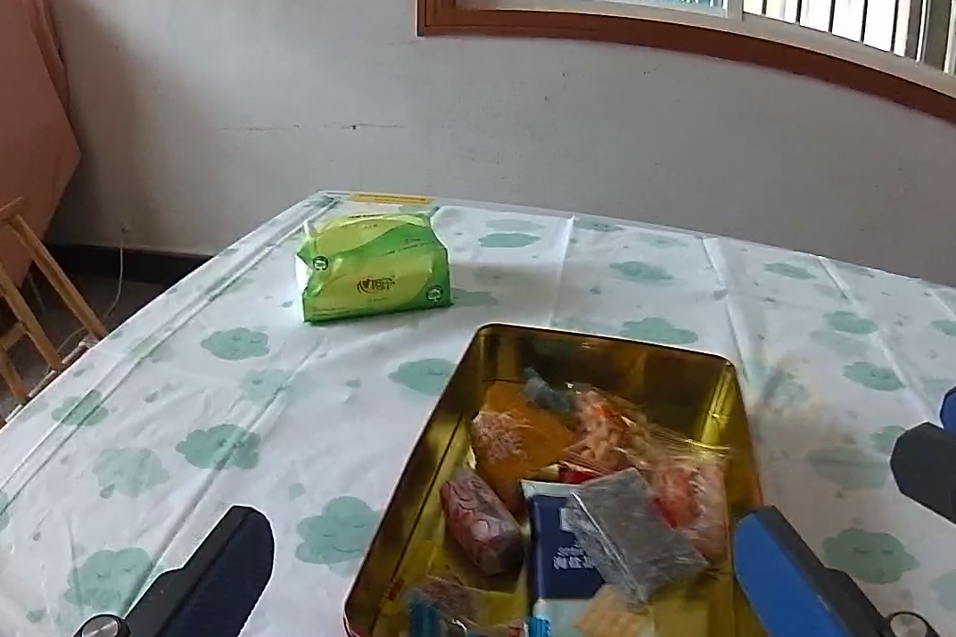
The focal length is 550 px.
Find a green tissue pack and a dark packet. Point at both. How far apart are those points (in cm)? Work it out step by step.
Green tissue pack: pixel (374, 274), depth ≈ 45.9 cm
Dark packet: pixel (632, 533), depth ≈ 22.8 cm
Gap in the image plane ≈ 22.2 cm
Depth gap = 45.9 − 22.8 = 23.1 cm
Straight-line distance = √(gap in the image plane² + depth gap²) = √(22.2² + 23.1²) = 32.0 cm
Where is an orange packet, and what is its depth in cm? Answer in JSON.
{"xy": [516, 434], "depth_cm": 30.7}
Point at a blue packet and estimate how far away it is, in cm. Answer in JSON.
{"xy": [553, 550], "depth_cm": 24.9}
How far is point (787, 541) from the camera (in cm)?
9.1
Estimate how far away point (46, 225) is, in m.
1.493
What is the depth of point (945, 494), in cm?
9.4
